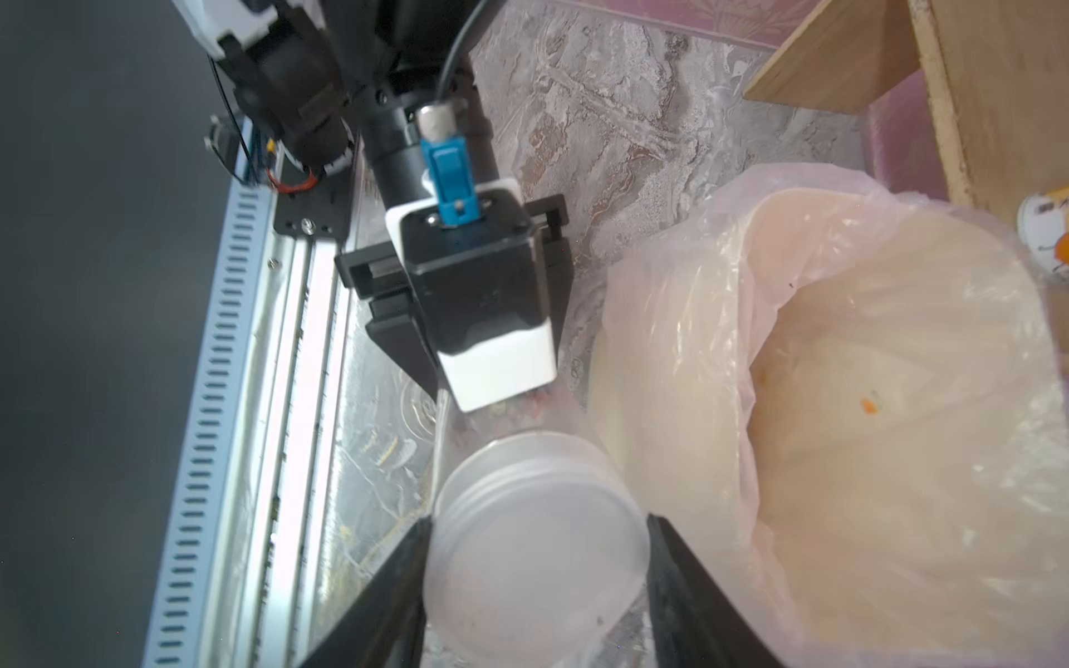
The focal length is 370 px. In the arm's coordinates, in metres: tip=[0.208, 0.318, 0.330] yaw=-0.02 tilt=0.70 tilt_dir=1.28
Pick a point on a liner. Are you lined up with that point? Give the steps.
Liner: at (682, 323)
Spot straight below the gripper: (537, 541)
Offset right in the picture: about 0.093 m
Offset up in the picture: about 0.073 m
Picture right, in the arm's axes = (cos(yaw), sin(yaw)) = (cos(-0.02), sin(-0.02)) = (1.000, -0.020)
Picture up, in the arm's axes = (-sin(yaw), cos(yaw)) = (0.020, 1.000)
Move = offset right * picture right + offset up * picture up = 0.093 * (1.000, -0.020) + 0.073 * (0.020, 1.000) = (0.094, 0.071) m
New position = tip + move = (0.208, 0.318) + (0.094, 0.071) = (0.302, 0.389) m
Length of the move = sqrt(0.094^2 + 0.071^2) = 0.118 m
Lined up (within 0.02 m)? 0.118 >= 0.02, so no
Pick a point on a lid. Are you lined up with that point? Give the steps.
Lid: at (532, 508)
Spot straight below the gripper: (537, 541)
Offset right in the picture: about -0.005 m
Offset up in the picture: about 0.011 m
Picture right, in the arm's axes = (cos(yaw), sin(yaw)) = (cos(-0.02), sin(-0.02)) = (1.000, -0.020)
Picture up, in the arm's axes = (-sin(yaw), cos(yaw)) = (0.020, 1.000)
Move = offset right * picture right + offset up * picture up = -0.005 * (1.000, -0.020) + 0.011 * (0.020, 1.000) = (-0.005, 0.011) m
New position = tip + move = (0.208, 0.318) + (-0.005, 0.011) = (0.203, 0.329) m
Length of the move = sqrt((-0.005)^2 + 0.011^2) = 0.012 m
Lined up (within 0.02 m)? 0.012 < 0.02, so yes
